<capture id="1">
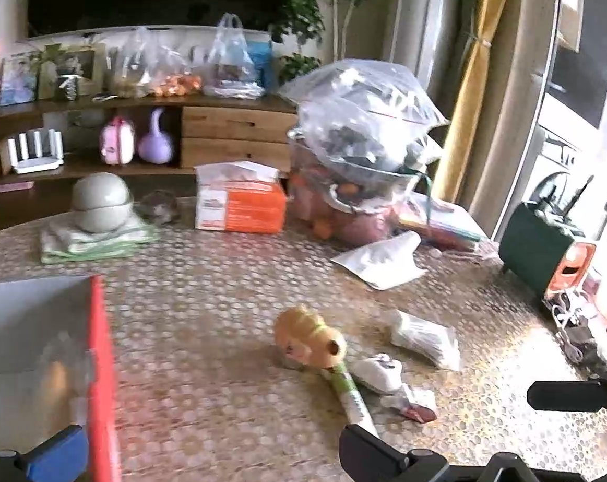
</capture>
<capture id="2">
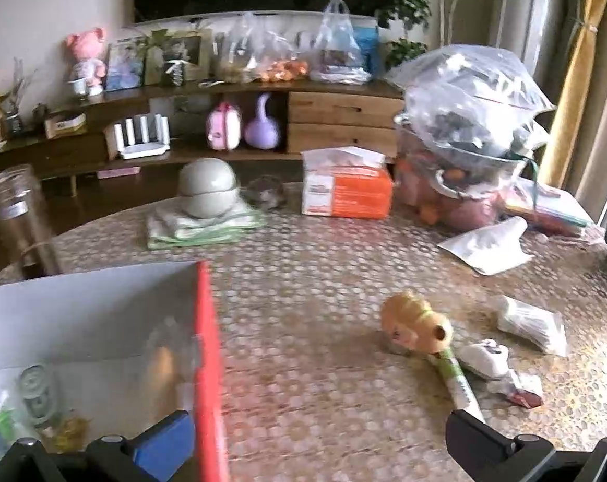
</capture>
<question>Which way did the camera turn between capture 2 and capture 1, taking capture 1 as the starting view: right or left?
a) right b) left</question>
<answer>b)</answer>
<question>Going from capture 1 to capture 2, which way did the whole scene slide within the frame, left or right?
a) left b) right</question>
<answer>b)</answer>
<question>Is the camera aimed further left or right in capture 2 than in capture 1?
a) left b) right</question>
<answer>a)</answer>
